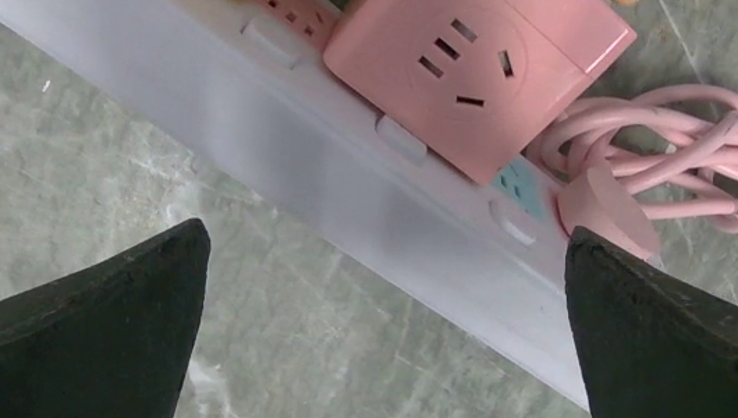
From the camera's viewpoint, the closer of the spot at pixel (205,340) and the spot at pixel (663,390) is the spot at pixel (663,390).
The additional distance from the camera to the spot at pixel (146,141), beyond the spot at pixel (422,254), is 7.2 centimetres.
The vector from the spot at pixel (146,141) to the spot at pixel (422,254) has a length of 12.7 centimetres.
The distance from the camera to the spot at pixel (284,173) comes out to 14.9 centimetres.
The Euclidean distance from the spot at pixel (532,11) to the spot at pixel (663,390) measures 9.3 centimetres.
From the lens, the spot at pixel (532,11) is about 14.3 centimetres away.
